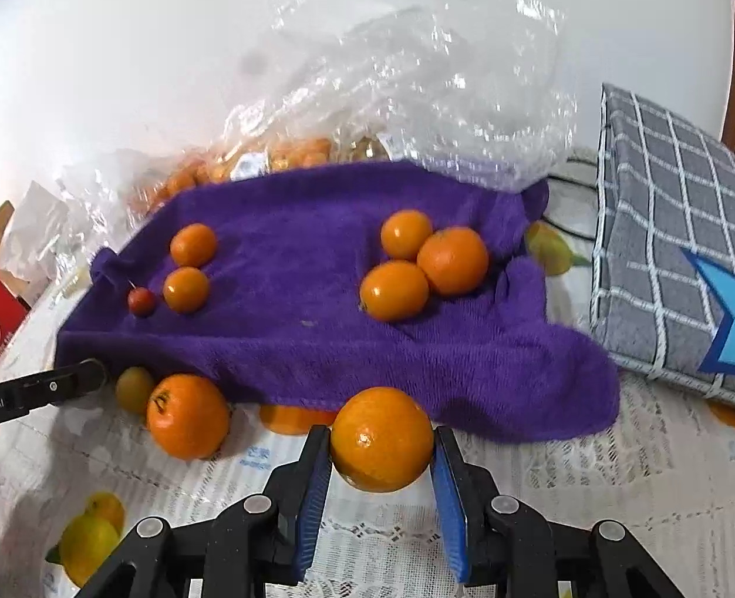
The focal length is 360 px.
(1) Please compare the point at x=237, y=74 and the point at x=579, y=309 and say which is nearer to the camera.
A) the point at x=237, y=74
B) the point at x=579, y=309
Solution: B
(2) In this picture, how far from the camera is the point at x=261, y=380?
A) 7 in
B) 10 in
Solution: A
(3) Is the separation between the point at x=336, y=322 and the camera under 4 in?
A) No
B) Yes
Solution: A
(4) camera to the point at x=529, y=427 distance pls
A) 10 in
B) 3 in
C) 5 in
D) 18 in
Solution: C
